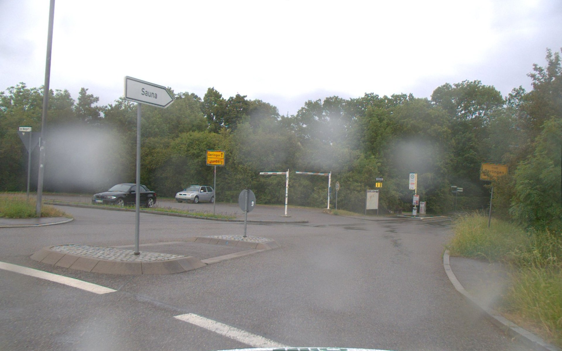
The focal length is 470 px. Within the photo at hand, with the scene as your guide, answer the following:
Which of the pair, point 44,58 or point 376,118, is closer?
point 44,58

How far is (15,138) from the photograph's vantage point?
1878 inches

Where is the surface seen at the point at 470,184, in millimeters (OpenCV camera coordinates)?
(28646, 1693, 73097)

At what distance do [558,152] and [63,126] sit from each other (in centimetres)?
4140

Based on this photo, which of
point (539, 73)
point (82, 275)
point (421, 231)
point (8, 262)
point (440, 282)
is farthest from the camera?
point (421, 231)

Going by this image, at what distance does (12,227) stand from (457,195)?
6857 centimetres

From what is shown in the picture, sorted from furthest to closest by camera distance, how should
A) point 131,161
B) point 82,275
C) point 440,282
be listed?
point 131,161 → point 440,282 → point 82,275

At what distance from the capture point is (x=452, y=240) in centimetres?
1263

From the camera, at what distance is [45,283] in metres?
6.00

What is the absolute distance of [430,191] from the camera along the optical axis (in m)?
58.3

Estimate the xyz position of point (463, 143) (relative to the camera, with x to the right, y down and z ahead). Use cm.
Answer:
(2875, -454, 7623)

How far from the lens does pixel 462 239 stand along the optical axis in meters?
12.2

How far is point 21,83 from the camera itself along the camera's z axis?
56844 millimetres

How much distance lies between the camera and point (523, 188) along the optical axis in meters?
13.1

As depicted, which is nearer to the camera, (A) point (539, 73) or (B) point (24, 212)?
(B) point (24, 212)

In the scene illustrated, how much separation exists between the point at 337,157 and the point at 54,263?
34.7m

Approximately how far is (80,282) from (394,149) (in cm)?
6412

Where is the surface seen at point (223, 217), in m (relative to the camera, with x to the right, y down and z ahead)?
(-2.85, 1.96, 21.62)

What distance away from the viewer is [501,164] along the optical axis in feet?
65.6

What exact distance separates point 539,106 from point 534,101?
0.43 metres

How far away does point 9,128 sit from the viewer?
4192 cm

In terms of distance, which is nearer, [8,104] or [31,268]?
[31,268]

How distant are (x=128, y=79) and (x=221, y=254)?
3.61 meters
